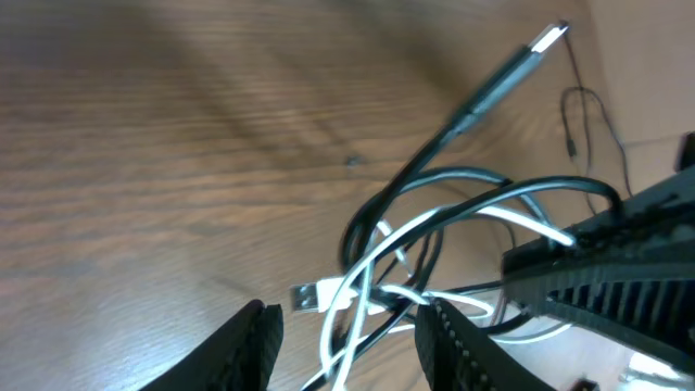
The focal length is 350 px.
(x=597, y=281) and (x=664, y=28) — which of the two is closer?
(x=597, y=281)

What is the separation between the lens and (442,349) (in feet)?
0.271

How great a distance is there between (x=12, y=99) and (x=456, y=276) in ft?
1.378

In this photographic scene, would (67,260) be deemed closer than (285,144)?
Yes

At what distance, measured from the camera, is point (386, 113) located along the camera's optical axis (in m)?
0.381

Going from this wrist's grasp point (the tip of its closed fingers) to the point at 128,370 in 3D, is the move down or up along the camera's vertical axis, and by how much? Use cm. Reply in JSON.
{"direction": "down", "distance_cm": 8.3}

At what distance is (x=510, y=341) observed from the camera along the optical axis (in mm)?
455

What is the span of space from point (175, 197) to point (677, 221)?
0.904ft

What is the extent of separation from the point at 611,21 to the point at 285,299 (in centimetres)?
83.9

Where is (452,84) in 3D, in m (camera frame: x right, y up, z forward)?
(0.131, 0.142, 0.450)

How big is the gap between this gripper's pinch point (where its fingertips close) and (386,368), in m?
0.291

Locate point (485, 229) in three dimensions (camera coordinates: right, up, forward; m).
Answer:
(0.177, -0.044, 0.458)

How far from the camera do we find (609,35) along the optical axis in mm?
715

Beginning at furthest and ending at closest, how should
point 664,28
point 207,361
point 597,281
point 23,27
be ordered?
point 664,28 → point 23,27 → point 597,281 → point 207,361

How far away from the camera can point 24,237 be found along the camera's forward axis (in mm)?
210

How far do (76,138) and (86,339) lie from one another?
0.424ft

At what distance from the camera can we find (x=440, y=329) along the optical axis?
0.084 meters

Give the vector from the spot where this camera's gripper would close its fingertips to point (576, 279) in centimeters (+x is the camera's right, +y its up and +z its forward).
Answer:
(8.1, 0.4, 2.8)

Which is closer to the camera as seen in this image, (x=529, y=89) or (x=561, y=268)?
(x=561, y=268)

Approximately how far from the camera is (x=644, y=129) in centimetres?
70.5

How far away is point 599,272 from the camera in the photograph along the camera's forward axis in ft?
0.391

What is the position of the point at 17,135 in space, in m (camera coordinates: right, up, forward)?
(-0.202, 0.037, 0.213)

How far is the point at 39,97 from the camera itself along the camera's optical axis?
220 mm

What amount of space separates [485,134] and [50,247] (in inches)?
18.47

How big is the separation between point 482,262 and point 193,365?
438 mm

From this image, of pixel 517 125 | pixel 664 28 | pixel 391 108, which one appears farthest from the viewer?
pixel 664 28

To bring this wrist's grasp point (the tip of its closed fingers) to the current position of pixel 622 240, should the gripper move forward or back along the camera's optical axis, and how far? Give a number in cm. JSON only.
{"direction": "forward", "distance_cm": 2.4}
